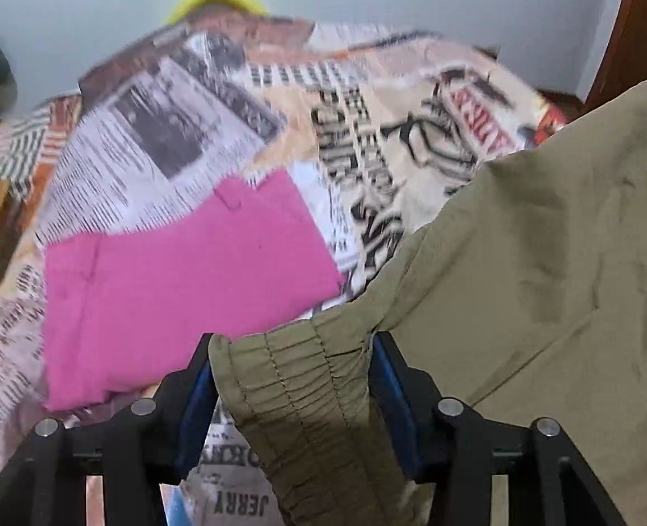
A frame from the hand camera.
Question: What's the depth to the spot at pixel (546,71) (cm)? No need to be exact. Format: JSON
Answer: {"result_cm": 144}

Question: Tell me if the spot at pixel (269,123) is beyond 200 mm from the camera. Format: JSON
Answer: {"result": true}

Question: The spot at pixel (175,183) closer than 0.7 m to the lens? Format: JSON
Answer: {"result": true}

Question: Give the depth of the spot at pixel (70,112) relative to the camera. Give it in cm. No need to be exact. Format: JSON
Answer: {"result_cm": 52}

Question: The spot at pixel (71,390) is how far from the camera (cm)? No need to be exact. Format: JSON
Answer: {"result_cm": 19}

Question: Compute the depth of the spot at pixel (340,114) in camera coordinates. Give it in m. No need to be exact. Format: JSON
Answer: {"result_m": 0.38}

